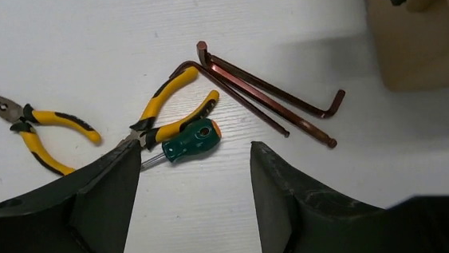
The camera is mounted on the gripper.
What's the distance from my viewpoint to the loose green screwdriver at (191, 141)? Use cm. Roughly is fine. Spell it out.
thirty-one centimetres
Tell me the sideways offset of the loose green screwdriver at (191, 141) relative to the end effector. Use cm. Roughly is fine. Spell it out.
left one centimetre
